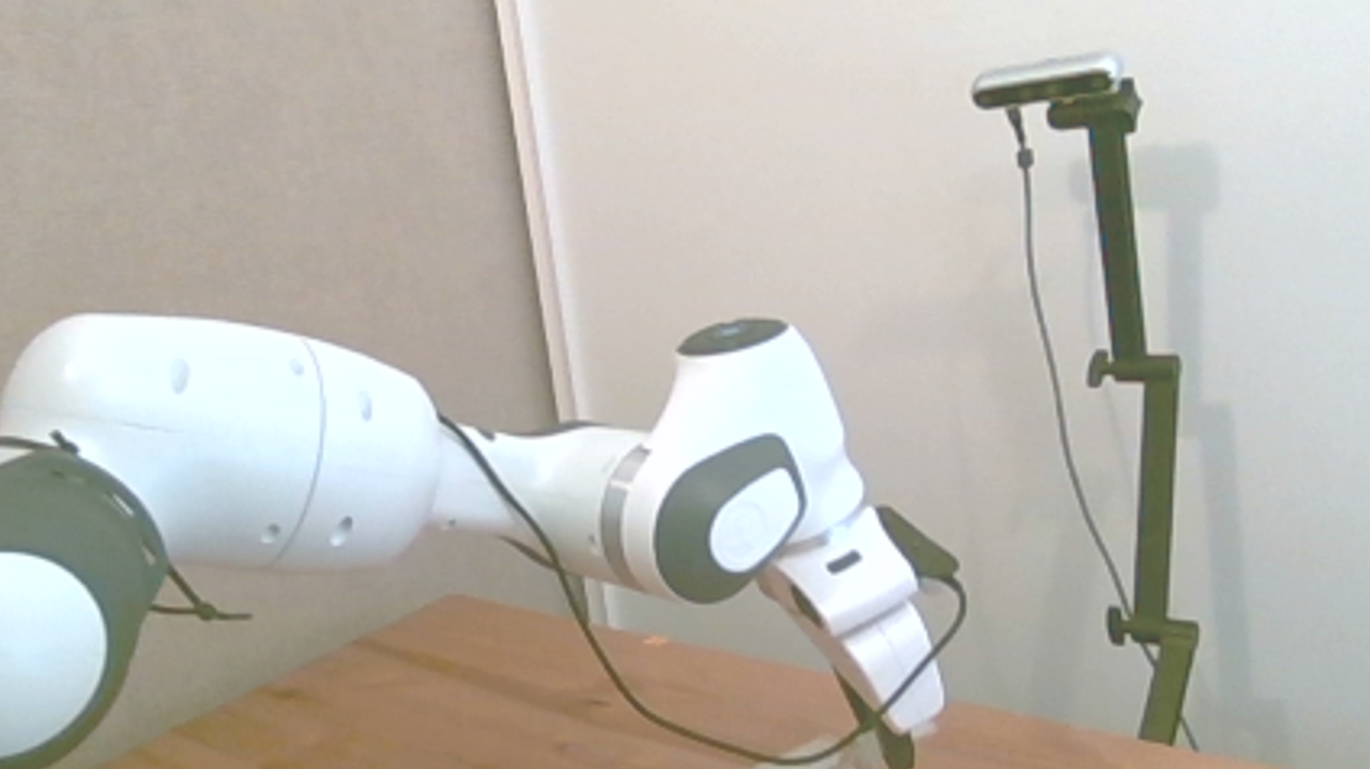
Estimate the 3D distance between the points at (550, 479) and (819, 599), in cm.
17.5
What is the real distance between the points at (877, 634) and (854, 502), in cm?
8.2
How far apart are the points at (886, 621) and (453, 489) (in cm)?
26.7
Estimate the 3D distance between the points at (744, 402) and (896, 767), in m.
0.313
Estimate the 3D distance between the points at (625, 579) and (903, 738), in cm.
25.8
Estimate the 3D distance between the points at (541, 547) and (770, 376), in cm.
17.6
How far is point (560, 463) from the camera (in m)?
0.773
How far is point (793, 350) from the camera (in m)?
0.746
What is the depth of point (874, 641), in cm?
75.5
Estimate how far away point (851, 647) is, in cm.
75.5
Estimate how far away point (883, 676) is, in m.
0.755
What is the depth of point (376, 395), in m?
0.561
